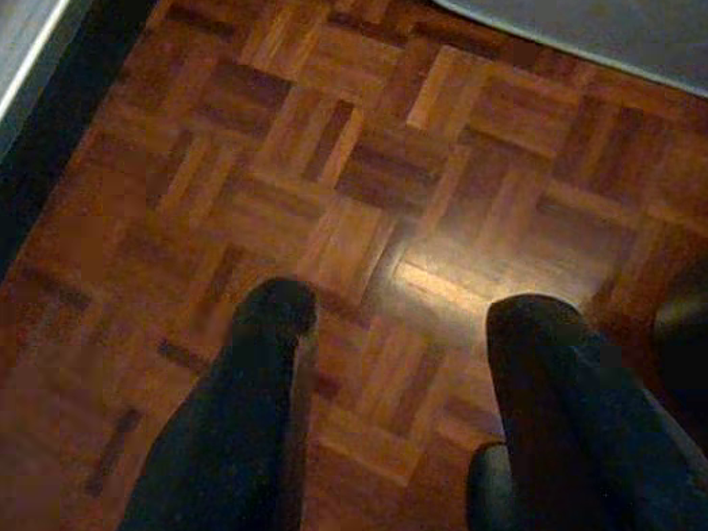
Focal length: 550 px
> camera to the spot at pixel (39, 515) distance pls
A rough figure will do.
68 centimetres
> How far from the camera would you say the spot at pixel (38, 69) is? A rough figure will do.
71 centimetres
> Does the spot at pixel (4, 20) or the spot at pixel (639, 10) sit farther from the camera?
The spot at pixel (4, 20)
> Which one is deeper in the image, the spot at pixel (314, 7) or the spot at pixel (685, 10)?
The spot at pixel (314, 7)
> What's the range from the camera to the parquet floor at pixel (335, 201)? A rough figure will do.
70 centimetres
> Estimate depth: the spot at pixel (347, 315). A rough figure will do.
67 centimetres
